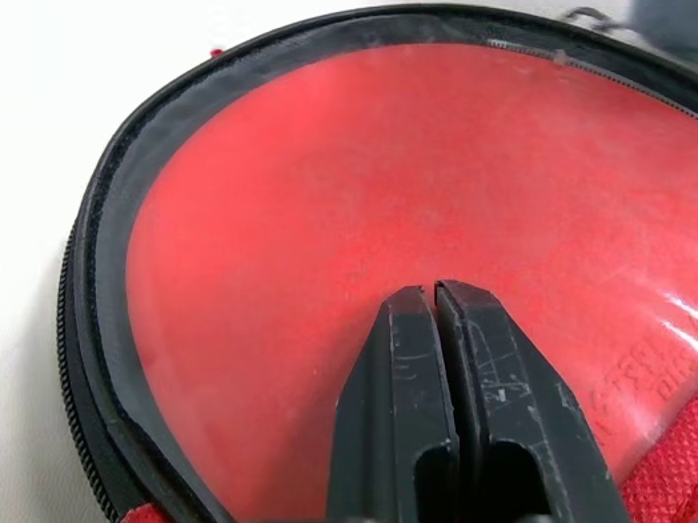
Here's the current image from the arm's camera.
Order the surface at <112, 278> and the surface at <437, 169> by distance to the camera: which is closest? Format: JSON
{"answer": "surface at <112, 278>"}
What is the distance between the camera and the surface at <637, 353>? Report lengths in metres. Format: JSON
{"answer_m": 0.103}
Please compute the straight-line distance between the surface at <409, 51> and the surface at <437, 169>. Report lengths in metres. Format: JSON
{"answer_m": 0.051}
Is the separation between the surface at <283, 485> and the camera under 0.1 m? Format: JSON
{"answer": true}
